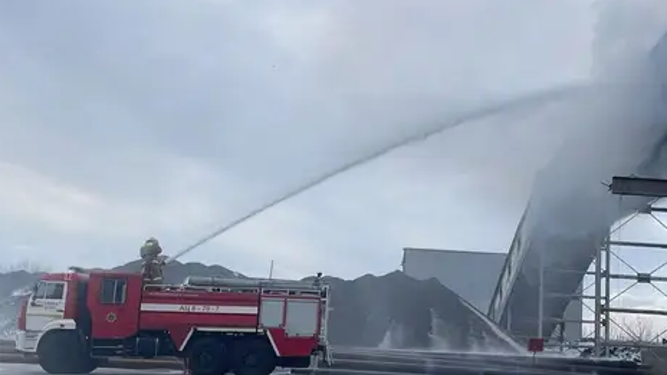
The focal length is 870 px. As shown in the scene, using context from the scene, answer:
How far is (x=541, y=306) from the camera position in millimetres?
29613

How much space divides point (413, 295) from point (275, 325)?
1569 centimetres

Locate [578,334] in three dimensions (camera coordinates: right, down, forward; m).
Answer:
(12.13, 7.28, 42.02)

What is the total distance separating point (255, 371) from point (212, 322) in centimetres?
179

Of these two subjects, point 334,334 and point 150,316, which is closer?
point 150,316

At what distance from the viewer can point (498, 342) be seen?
1273 inches

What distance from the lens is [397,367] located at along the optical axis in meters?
25.2

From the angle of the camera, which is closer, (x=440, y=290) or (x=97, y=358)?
(x=97, y=358)

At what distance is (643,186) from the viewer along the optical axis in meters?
11.6

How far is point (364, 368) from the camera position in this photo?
25159 millimetres

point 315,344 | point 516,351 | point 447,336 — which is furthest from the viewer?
point 447,336

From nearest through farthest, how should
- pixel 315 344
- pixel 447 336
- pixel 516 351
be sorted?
pixel 315 344 → pixel 516 351 → pixel 447 336

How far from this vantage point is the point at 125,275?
80.3 feet

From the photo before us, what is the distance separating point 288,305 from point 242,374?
2263 millimetres

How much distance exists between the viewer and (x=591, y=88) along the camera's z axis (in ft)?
76.4

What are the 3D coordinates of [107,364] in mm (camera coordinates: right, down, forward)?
(-6484, 5115, 25895)

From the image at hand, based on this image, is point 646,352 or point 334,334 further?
point 334,334

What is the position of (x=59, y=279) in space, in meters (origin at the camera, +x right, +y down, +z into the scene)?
(-7.35, 2.50, 24.45)

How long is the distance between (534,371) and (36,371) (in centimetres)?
1378

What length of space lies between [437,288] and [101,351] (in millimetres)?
18496

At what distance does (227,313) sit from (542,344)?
43.7 ft

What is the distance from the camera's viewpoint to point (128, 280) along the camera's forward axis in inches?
962

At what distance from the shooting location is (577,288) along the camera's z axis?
3179 centimetres
